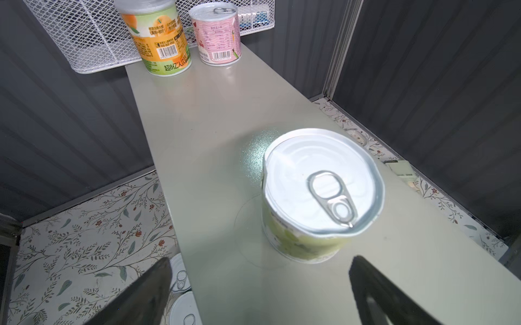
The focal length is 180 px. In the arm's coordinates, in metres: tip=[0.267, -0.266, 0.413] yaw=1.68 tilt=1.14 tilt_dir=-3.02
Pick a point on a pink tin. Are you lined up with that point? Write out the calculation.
Pink tin: pixel (214, 16)
Where the gripper would land, going straight down: (260, 283)
Offset right in the picture ~ -0.065 m
Offset up in the picture ~ 0.308 m
Picture right, in the arm's axes = (cos(yaw), sin(yaw)) = (cos(1.68), sin(1.68)) = (-0.109, 0.994)
Picture up, in the arm's axes = (-sin(yaw), cos(yaw)) = (-0.994, -0.109)
Move = offset right * picture right + offset up * picture up = -0.065 * (-0.109, 0.994) + 0.308 * (-0.994, -0.109) = (-0.299, -0.098) m
New position = tip + move = (0.267, -0.266) + (-0.299, -0.098) = (-0.032, -0.364) m
Distance to move = sqrt((-0.299)**2 + (-0.098)**2) = 0.315 m
Lined up (within 0.02 m)? 0.315 >= 0.02, so no
